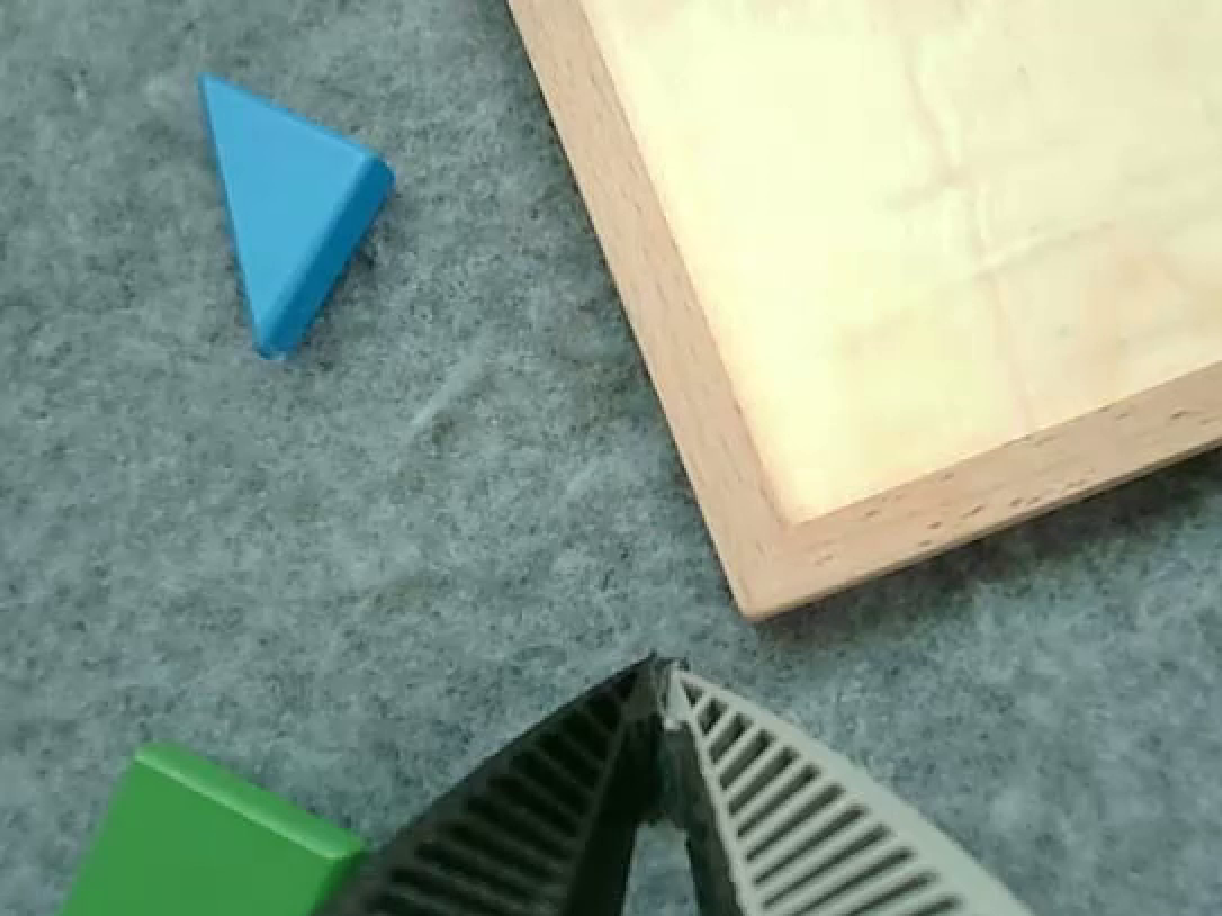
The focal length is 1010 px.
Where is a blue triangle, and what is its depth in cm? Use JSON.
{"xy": [289, 201], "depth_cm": 15.0}
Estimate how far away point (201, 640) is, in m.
0.151
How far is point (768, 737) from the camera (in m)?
0.109
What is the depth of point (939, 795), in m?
0.131
